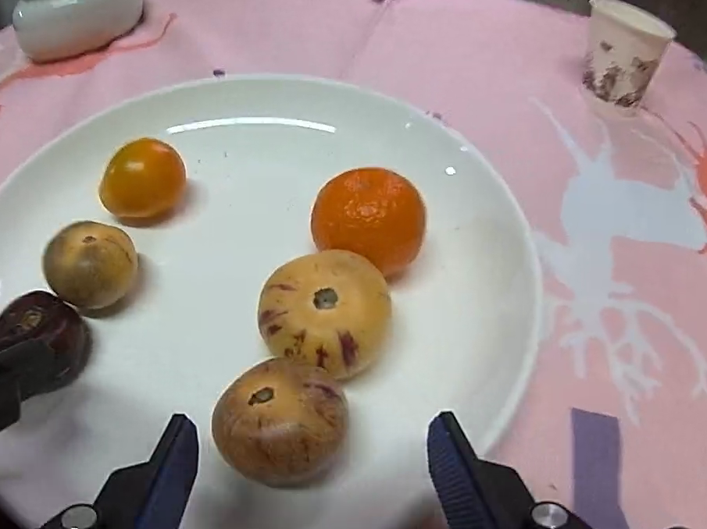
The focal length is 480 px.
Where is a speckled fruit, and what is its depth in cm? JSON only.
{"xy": [279, 432], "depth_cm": 13.1}
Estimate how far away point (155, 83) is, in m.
0.322
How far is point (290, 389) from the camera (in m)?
0.138
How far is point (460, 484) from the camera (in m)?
0.094
